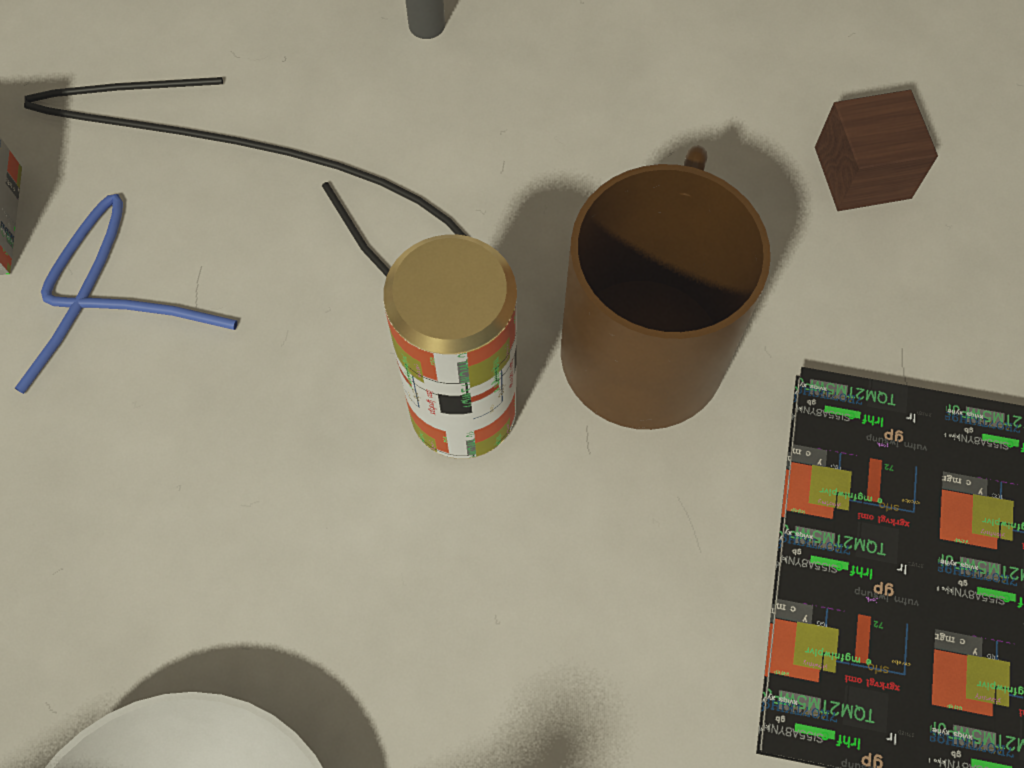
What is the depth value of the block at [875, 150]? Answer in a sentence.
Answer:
The block at [875, 150] has a depth from the camera of 569 mm.
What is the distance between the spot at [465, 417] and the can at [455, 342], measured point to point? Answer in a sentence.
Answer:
As the crow flies, the spot at [465, 417] to the can at [455, 342] is 73 mm.
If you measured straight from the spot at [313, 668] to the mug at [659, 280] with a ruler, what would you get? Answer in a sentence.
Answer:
A string stretched from the spot at [313, 668] to the mug at [659, 280] would measure 260 mm.
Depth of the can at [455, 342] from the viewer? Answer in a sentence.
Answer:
The can at [455, 342] appears at a camera distance of 428 mm.
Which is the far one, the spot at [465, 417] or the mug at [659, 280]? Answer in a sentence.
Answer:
Comparing the mug at [659, 280] and the spot at [465, 417], the more distant object is the mug at [659, 280].
